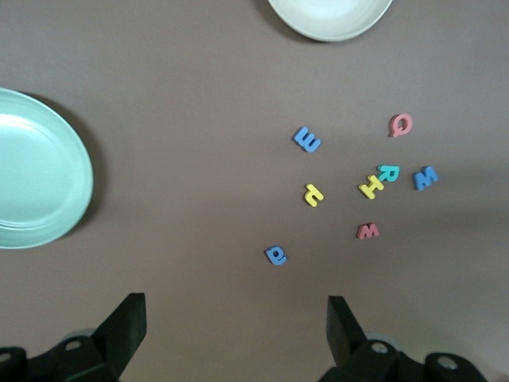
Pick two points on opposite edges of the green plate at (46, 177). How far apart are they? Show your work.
Actual span: about 17.4 cm
Opposite edges: (46, 106), (46, 243)
Span in pixels = 243 - 106 = 137 px
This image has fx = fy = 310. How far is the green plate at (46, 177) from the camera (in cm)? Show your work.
Distance = focal length * actual span / span in pixels = 310 * 17.4 / 137 = 39.4 cm
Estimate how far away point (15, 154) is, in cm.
38.6
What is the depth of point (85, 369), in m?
0.087
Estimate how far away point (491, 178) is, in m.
0.547
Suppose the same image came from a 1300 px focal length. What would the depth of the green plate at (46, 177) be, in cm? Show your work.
Distance = focal length * actual span / span in pixels = 1300 * 17.4 / 137 = 165.1 cm
